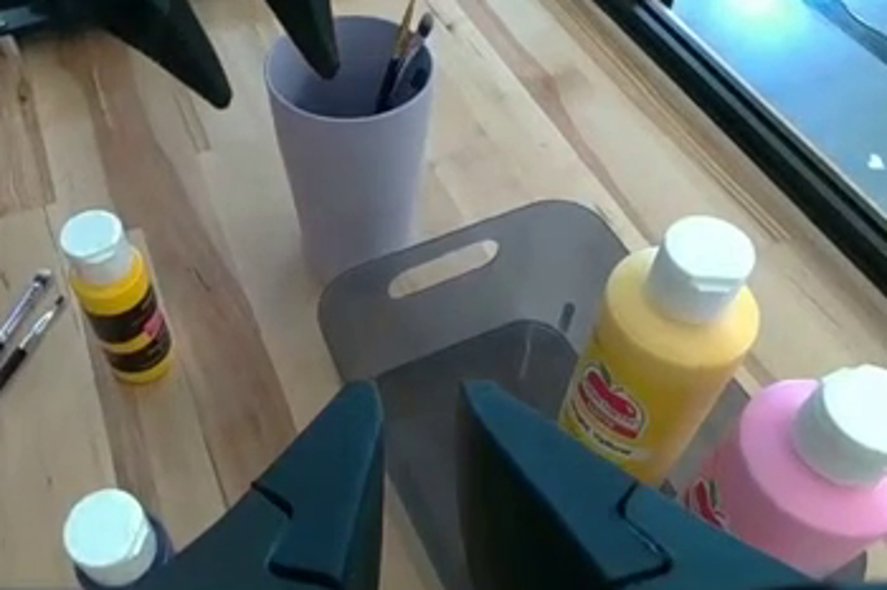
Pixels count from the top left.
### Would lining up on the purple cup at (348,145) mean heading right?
No

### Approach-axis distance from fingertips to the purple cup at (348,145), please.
Estimated 25.1 cm.

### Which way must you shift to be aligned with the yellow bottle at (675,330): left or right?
It's right for the yellow bottle at (675,330).

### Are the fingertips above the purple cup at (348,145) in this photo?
No.

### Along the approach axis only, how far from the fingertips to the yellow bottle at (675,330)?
13.6 cm or so.

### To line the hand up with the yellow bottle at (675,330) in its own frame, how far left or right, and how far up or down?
You'd move 9.0 cm to the right and 5.2 cm down.

